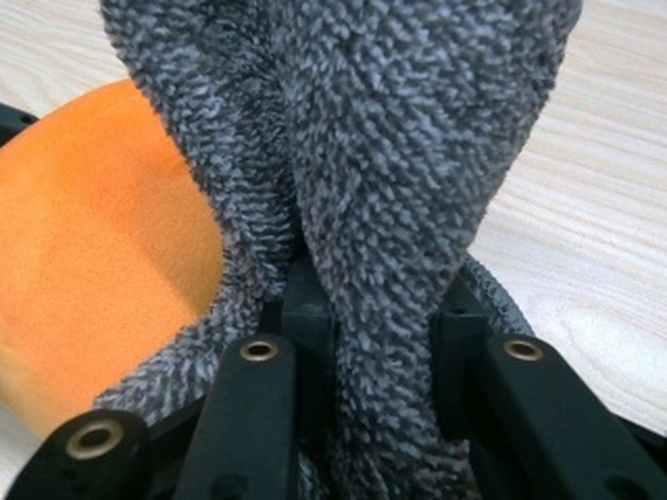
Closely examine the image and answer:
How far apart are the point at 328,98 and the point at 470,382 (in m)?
0.051

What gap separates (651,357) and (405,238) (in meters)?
0.166

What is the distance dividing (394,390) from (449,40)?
0.174 ft

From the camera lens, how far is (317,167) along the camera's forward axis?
72mm

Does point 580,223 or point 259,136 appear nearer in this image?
point 259,136

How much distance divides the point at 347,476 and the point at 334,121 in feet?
0.194

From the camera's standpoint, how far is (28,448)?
16.7 cm

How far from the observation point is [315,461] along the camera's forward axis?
8.2 cm

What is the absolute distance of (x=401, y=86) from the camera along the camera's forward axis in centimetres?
6.4

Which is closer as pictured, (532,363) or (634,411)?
(532,363)

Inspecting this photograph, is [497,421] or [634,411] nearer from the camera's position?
[497,421]

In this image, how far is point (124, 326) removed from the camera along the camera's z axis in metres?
0.094

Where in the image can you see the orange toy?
(71, 282)

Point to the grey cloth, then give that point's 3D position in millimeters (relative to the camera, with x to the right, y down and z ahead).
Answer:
(353, 126), at (3, -18, 67)

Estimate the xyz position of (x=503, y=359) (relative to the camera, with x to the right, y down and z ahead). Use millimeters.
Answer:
(26, 17, 69)

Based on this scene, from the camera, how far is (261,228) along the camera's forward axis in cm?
8.7

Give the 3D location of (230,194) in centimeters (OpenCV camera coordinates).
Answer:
(-1.9, -1.0, 8.4)

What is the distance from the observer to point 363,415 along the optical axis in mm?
75

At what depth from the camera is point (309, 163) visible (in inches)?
2.87
